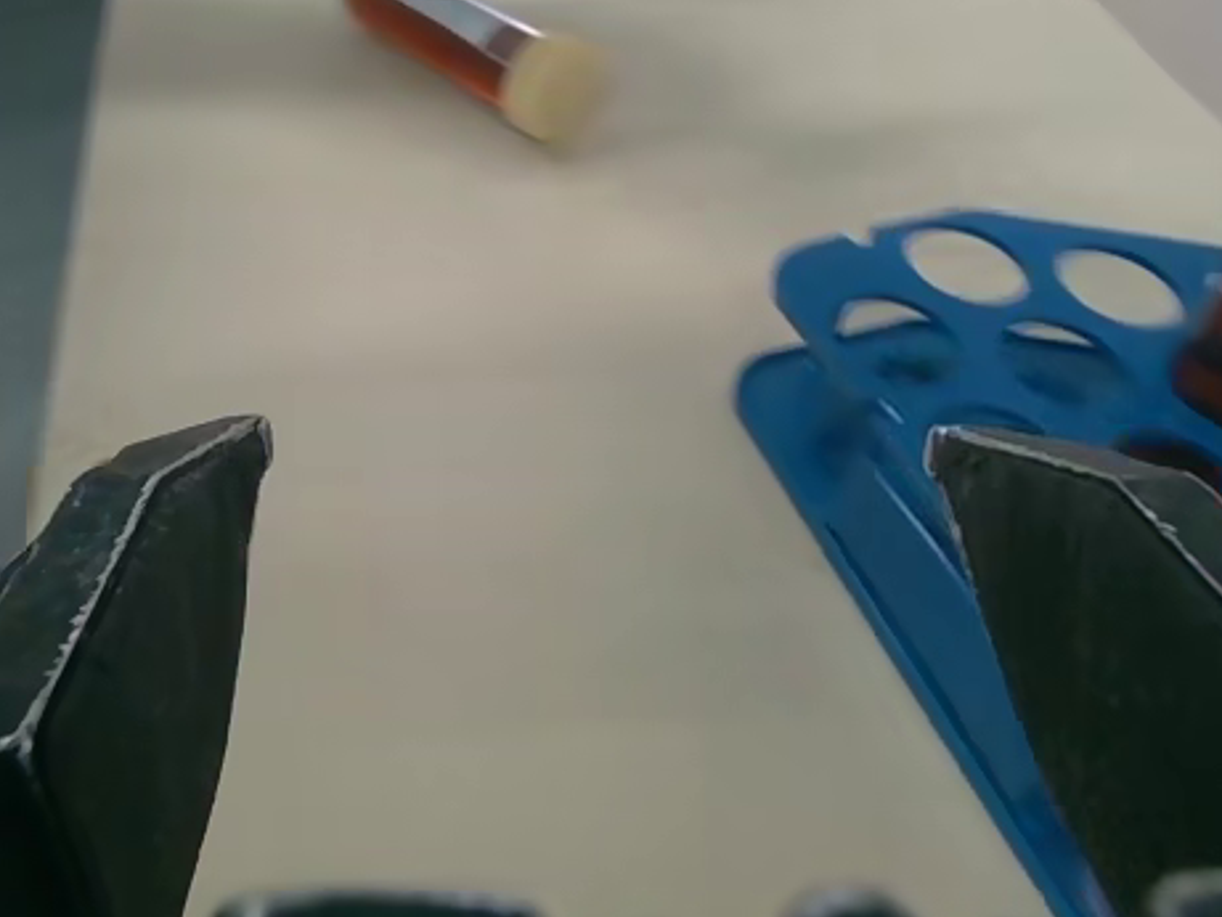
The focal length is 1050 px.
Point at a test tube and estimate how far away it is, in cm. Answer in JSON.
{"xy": [544, 80], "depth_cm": 32.4}
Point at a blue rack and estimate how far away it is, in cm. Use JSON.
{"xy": [897, 367], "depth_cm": 23.0}
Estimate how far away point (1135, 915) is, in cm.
7.2
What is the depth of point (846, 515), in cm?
22.8
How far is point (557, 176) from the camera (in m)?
0.327
